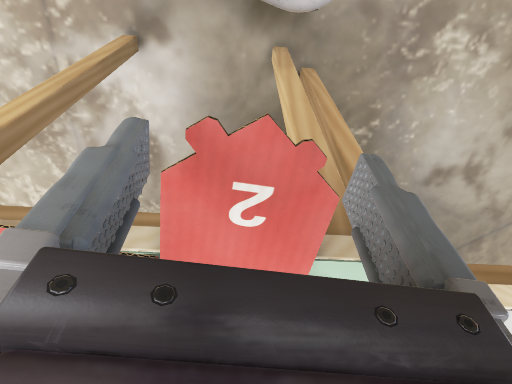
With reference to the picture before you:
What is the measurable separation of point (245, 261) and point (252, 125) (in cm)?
10.1

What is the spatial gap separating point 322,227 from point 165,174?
102 mm

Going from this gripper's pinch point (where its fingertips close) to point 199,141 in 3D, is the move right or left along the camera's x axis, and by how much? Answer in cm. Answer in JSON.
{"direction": "left", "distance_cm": 2.9}

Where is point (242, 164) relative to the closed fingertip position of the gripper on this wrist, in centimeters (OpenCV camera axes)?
(-0.6, -0.2, 2.7)

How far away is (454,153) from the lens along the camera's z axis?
3.600 ft

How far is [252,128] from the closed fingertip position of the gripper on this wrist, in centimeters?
2.4

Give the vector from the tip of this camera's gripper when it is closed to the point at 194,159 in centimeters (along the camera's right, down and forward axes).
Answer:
(-3.2, -0.4, 2.5)

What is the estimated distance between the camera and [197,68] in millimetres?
925

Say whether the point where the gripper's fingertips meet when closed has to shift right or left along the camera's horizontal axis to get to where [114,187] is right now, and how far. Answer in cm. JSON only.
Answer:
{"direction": "left", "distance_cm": 4.2}

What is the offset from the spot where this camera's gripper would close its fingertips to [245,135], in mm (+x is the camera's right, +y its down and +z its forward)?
(-4, -16, 17)

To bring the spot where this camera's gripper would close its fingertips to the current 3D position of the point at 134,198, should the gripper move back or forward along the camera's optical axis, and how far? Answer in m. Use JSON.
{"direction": "back", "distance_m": 0.022}

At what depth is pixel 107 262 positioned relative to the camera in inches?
2.49

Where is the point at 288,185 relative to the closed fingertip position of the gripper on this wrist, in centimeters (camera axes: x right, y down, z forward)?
(2.0, 1.0, 3.6)

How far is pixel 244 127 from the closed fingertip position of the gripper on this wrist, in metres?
0.025

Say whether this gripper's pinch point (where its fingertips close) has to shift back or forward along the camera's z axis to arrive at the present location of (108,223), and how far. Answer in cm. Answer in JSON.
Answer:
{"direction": "back", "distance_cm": 4.8}

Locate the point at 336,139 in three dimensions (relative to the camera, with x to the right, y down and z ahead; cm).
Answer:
(13.7, -8.9, 55.6)

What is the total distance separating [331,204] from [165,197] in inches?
3.91

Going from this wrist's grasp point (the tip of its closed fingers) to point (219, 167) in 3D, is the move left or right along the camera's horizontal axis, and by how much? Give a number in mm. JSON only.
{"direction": "left", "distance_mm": 19}

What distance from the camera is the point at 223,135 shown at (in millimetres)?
170

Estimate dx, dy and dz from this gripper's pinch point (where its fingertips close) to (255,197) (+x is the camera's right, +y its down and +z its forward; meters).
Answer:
(0.001, 0.017, 0.041)
